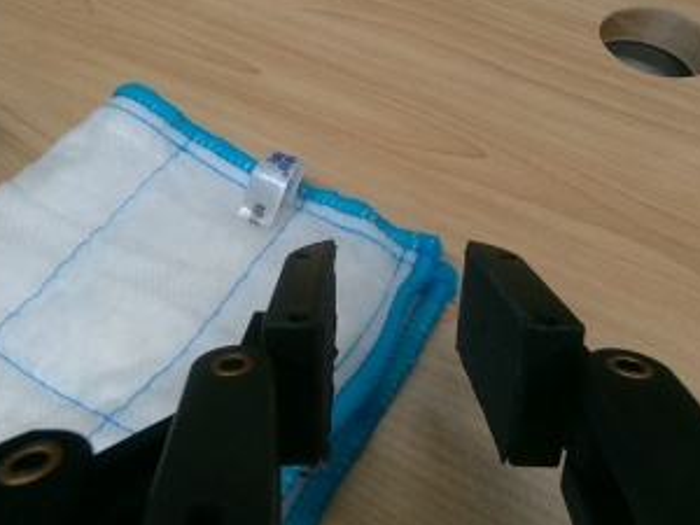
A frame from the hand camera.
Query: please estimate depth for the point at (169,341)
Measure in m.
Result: 0.143
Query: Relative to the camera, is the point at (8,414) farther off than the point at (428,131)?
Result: no
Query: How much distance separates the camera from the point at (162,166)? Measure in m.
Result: 0.167
